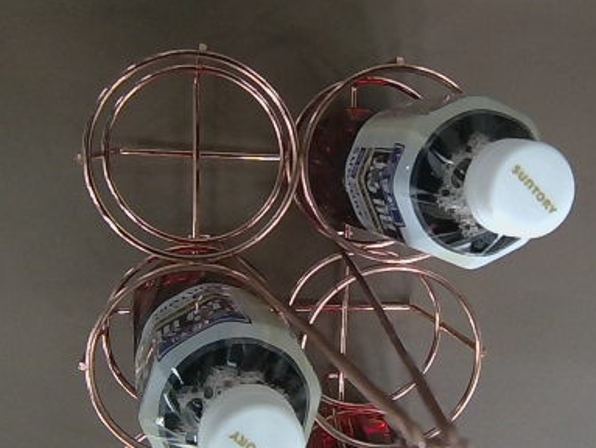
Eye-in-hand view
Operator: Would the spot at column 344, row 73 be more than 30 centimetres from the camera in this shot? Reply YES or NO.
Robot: YES
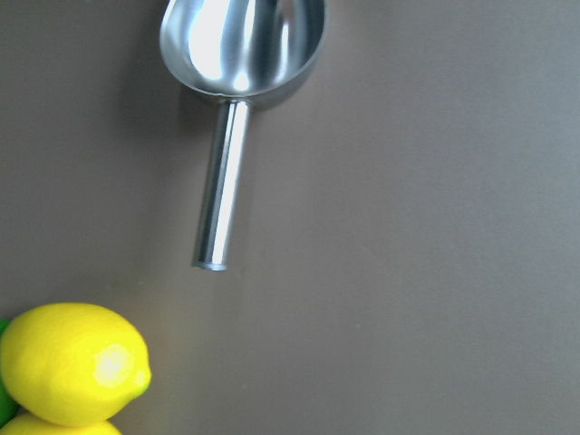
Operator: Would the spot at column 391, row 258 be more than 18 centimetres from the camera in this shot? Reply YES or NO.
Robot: YES
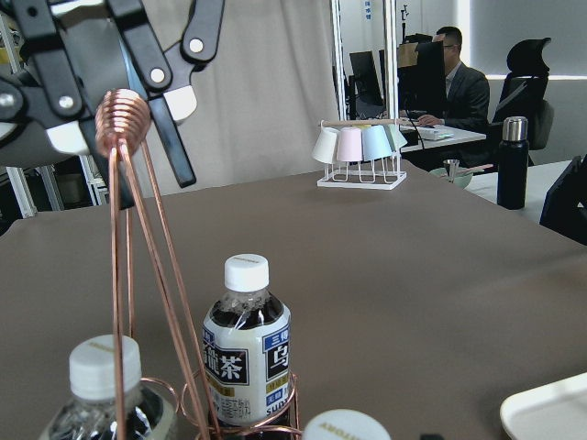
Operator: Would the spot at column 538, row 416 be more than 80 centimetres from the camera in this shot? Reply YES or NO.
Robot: NO
